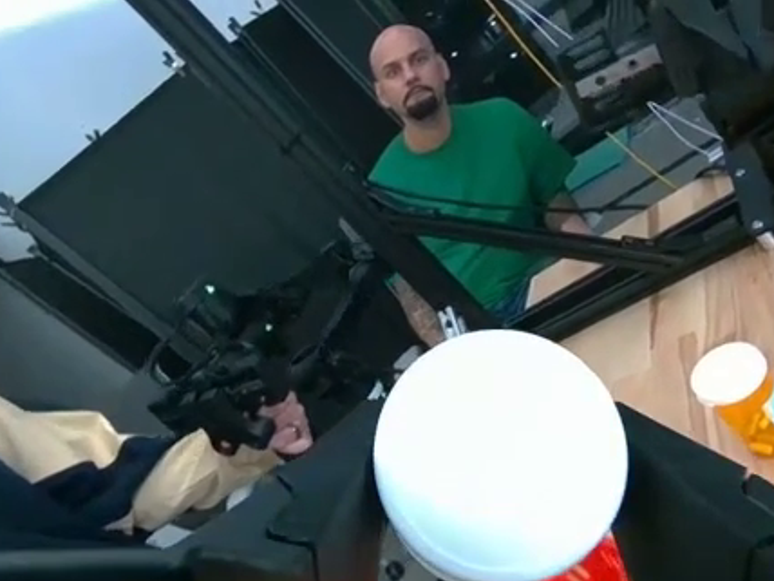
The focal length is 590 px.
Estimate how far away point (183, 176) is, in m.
2.28
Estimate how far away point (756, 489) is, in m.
0.07
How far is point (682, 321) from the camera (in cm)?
53.2
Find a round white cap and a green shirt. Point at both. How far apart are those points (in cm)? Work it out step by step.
Round white cap: at (501, 451), depth ≈ 8.1 cm
Green shirt: at (501, 165), depth ≈ 137.7 cm
Difference across the image ≈ 40.7 cm
Depth difference = 137.7 − 8.1 = 129.6 cm
Distance = √(difference across the image² + depth difference²) = √(40.7² + 129.6²) = 135.8 cm
